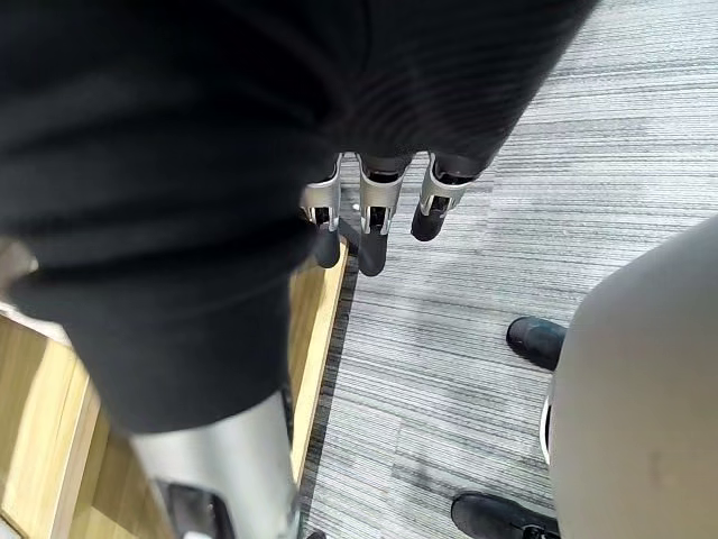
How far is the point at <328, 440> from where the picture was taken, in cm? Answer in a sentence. From where the picture was taken, the point at <328, 440> is about 63.9 cm away.
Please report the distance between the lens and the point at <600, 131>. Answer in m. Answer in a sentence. The point at <600, 131> has a depth from the camera of 0.534 m.
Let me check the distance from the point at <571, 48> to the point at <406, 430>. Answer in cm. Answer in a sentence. The distance separating the point at <571, 48> and the point at <406, 430> is roughly 71.3 cm.
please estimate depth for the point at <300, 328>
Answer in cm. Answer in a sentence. The estimated depth of the point at <300, 328> from the camera is 58.7 cm.
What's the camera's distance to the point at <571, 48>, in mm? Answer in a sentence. The camera is separated from the point at <571, 48> by 573 mm.
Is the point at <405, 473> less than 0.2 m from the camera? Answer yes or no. No
